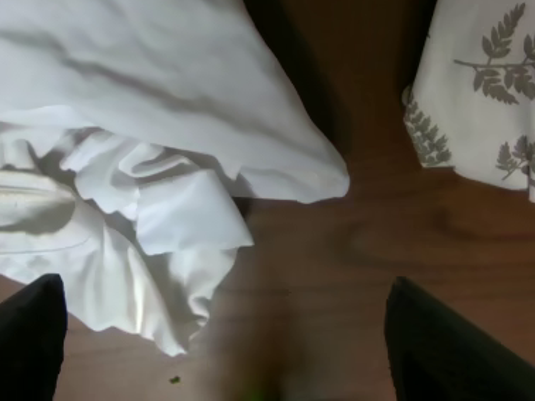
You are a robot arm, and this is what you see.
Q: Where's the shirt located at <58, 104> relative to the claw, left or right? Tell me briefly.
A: Easy: left.
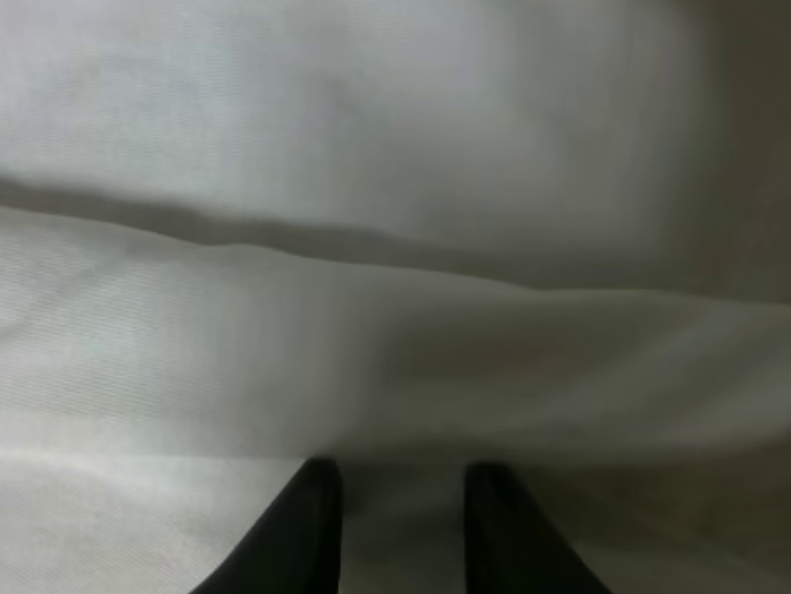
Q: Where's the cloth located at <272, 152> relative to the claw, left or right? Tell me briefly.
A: Easy: left.
